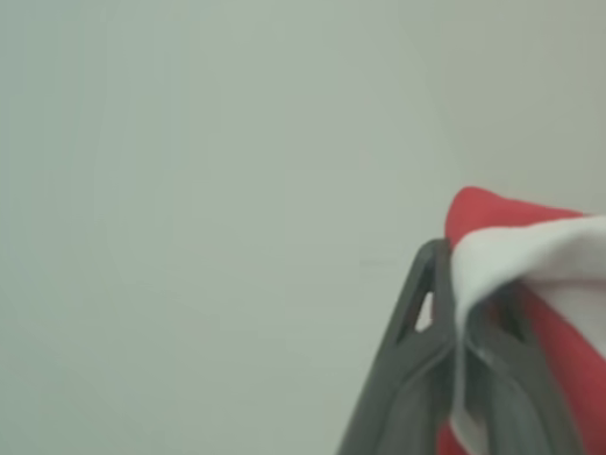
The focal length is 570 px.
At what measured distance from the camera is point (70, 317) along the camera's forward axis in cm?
39.9

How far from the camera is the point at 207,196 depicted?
0.439 meters

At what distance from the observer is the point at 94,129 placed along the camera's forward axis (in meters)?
0.430

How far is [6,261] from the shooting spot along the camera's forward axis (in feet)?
1.297

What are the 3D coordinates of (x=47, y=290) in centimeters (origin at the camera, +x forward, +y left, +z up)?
(39.9, 15.6, -3.9)

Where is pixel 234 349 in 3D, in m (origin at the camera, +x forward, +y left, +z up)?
(0.416, 0.045, -0.084)

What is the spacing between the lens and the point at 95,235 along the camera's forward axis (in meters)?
0.414

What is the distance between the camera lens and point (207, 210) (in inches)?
17.17

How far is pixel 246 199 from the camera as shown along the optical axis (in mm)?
444

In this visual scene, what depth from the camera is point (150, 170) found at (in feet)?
1.423

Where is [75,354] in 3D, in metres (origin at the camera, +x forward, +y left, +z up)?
(0.398, 0.139, -0.079)

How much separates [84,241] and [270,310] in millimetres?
129

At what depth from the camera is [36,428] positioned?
382 mm

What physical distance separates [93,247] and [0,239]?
5.2 centimetres
